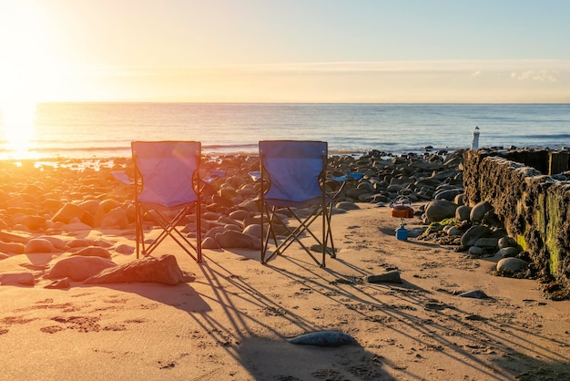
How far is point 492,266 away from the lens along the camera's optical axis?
584cm

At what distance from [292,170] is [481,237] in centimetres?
229

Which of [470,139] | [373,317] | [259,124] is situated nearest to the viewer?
[373,317]

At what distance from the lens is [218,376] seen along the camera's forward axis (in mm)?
3238

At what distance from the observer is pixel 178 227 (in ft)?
27.1

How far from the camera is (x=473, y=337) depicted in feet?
12.6

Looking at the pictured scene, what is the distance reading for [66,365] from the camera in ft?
10.8

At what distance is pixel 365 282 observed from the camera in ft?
17.3

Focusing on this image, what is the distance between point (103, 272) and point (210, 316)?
1.33m

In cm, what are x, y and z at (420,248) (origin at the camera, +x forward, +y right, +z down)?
(674, 152, 65)

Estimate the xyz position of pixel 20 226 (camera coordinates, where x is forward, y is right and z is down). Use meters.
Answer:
(7.76, -3.43, 0.47)

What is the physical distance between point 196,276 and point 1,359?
2212mm

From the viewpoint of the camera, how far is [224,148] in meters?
29.4

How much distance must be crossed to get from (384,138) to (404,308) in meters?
32.0

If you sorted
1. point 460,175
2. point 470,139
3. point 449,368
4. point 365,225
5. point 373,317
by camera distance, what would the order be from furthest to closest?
1. point 470,139
2. point 460,175
3. point 365,225
4. point 373,317
5. point 449,368

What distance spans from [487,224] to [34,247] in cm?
514

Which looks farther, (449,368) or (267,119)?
(267,119)

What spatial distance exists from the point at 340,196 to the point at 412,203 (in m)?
1.46

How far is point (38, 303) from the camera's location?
4379 mm

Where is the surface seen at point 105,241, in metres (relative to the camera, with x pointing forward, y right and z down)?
(7.02, -2.11, 0.59)

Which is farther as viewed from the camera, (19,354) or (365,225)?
(365,225)

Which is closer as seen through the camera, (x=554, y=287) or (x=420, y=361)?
(x=420, y=361)

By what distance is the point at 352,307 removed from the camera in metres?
4.49
